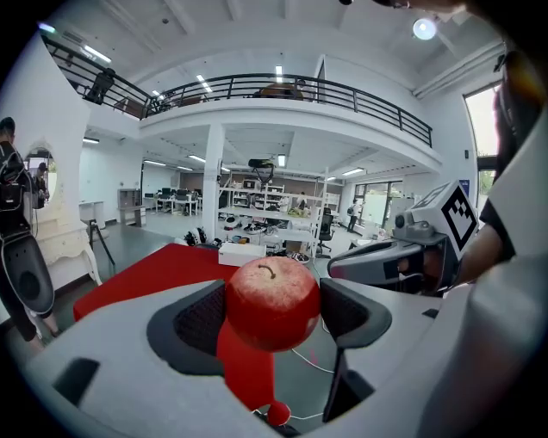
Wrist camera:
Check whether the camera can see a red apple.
yes
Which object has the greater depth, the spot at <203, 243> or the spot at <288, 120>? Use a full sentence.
Of the spot at <203, 243> and the spot at <288, 120>, the camera is farther from the spot at <203, 243>.
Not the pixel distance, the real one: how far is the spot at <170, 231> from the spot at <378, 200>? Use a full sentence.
A string stretched from the spot at <170, 231> to the spot at <378, 200> would measure 7.87m.
